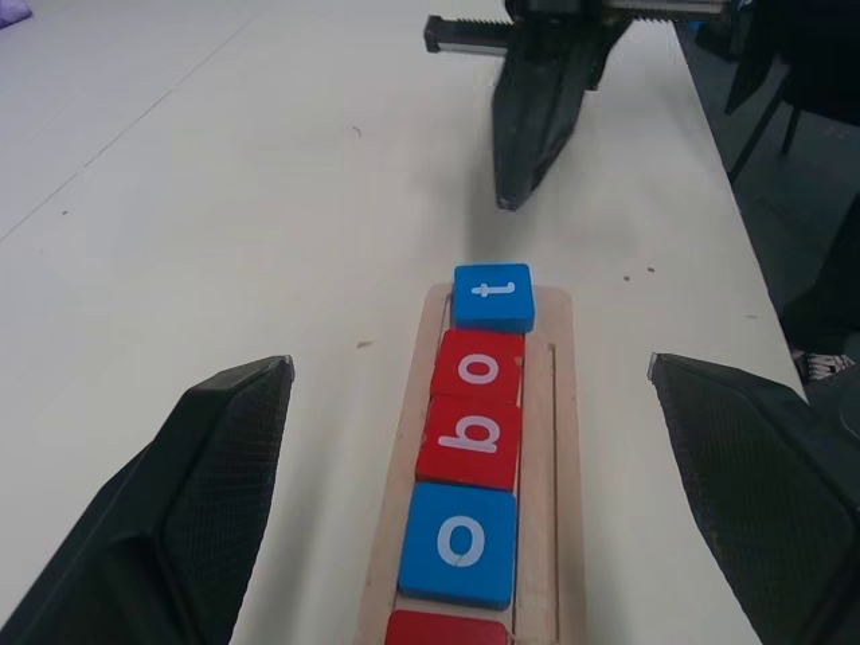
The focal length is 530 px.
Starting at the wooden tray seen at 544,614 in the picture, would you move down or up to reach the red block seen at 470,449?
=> up
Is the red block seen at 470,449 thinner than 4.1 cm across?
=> yes
